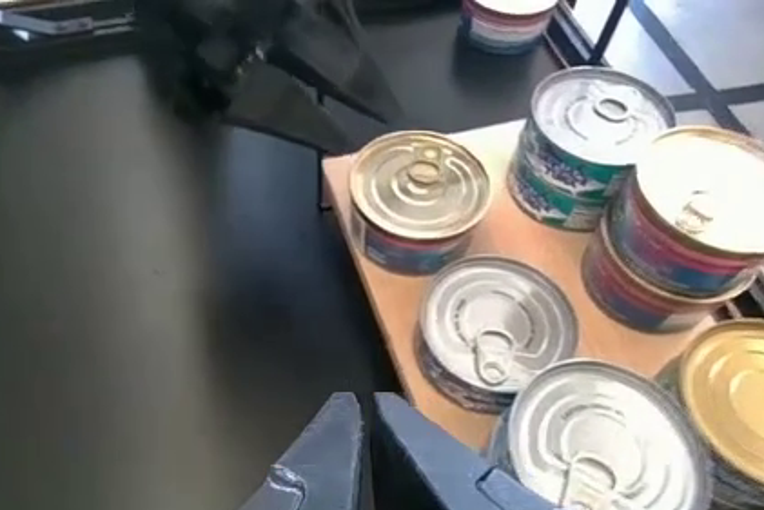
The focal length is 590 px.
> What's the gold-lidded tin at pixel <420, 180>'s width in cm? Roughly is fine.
About 8 cm across.
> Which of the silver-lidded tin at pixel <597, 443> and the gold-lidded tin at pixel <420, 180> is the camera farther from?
The gold-lidded tin lies farther out.
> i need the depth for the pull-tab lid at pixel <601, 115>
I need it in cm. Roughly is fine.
Its depth is about 36 cm.
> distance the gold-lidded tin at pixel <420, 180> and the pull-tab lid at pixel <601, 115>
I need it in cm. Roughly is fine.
Estimated: 12 cm.
